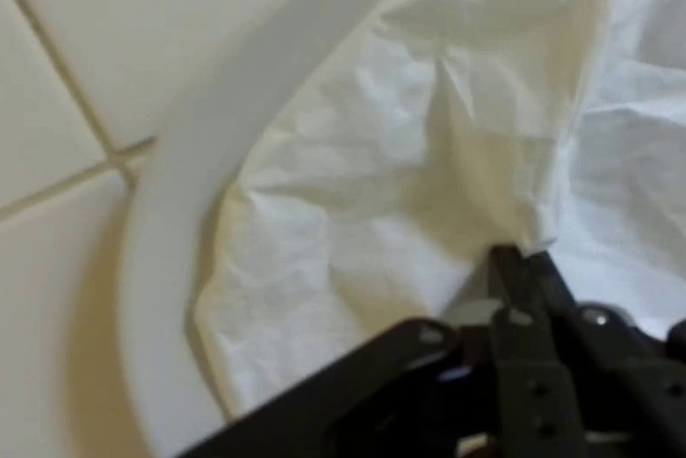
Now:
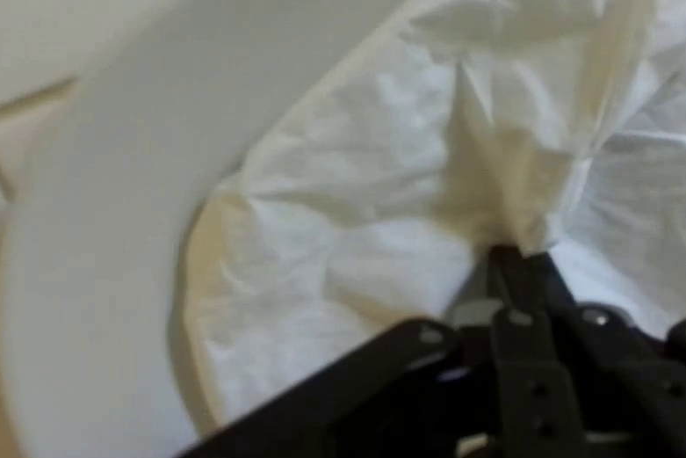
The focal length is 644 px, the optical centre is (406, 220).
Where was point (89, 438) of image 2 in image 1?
hidden
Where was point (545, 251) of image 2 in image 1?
moved
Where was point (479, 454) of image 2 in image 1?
on the gripper
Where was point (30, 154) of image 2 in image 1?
[172, 180]
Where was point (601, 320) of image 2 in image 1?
on the gripper
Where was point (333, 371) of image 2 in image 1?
on the gripper
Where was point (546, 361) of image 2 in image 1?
on the gripper
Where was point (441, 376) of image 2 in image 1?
on the gripper
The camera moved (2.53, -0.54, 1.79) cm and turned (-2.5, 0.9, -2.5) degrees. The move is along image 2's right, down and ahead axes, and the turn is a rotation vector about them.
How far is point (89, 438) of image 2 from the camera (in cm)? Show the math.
Same point in image 1: hidden, so can't triangulate
Depth ≈ 16.8 cm
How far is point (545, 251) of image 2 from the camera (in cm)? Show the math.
Same point in image 1: it moved, so can't triangulate
Depth ≈ 16.2 cm
